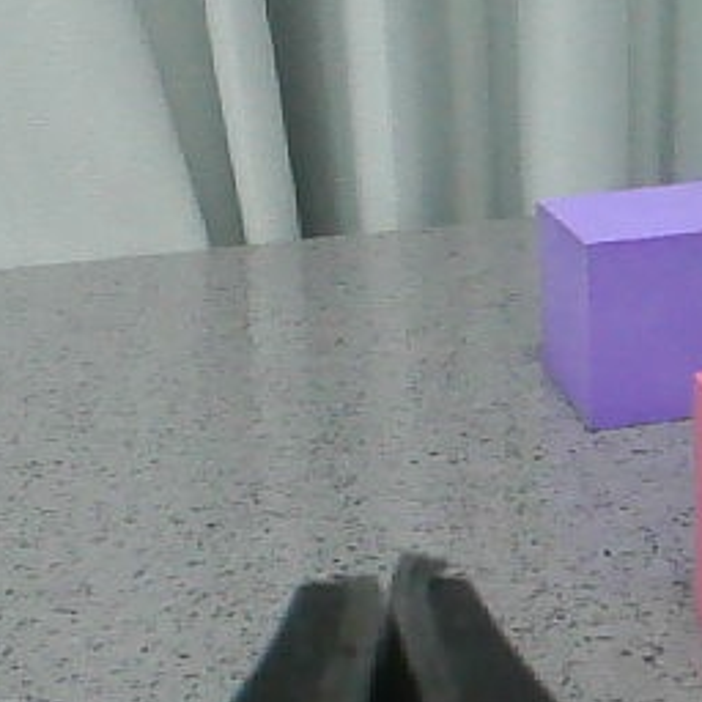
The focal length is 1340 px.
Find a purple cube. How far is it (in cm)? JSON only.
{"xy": [662, 278], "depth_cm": 39.6}
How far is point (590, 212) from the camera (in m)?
0.427
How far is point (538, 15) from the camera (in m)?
0.643
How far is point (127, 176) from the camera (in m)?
0.639
